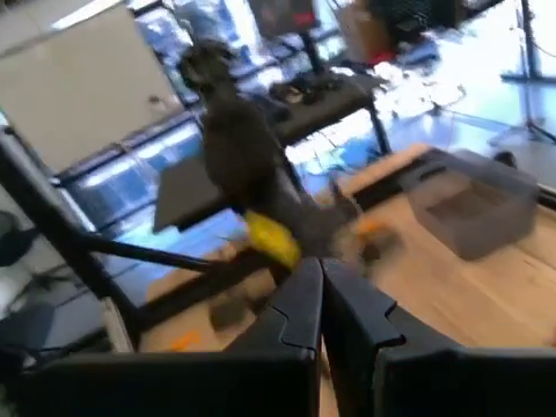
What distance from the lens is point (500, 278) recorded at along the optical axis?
0.505 m

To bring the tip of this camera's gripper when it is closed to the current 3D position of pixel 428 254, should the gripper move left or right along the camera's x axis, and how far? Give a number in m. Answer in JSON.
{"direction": "right", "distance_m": 0.231}

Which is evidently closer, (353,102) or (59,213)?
(59,213)

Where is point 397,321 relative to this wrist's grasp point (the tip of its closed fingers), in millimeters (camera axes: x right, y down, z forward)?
(8, 2, -41)

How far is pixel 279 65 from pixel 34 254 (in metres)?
2.742

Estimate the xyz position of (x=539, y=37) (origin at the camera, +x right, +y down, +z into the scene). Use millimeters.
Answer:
(2386, -1560, 3335)

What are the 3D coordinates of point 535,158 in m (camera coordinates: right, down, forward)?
(1.593, -0.311, 2.260)

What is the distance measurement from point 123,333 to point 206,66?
0.505 m

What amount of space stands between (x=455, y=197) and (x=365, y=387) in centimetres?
71.1

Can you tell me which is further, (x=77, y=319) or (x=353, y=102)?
(x=77, y=319)

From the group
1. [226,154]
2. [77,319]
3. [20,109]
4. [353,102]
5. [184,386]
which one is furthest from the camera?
[20,109]

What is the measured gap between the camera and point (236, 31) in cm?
330.4

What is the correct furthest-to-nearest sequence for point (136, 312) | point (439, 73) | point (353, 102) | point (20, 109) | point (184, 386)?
point (439, 73) > point (20, 109) > point (353, 102) > point (136, 312) > point (184, 386)

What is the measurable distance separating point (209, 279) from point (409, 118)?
327.9 centimetres

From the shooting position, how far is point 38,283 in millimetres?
3459

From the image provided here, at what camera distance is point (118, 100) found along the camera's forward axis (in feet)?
10.026

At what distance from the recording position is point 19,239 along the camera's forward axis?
3292mm

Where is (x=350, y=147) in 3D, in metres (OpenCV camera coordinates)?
(0.624, -0.520, 3.214)

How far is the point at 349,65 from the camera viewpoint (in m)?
2.577

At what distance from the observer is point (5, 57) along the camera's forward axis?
283.7cm

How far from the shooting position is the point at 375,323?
0.067 m

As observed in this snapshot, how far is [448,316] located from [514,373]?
0.516 m

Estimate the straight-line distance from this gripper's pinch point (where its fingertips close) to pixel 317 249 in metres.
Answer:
0.197

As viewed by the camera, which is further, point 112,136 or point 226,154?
point 112,136

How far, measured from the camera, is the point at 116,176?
10.925 ft

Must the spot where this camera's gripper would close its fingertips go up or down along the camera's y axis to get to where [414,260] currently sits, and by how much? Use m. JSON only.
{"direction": "down", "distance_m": 0.065}
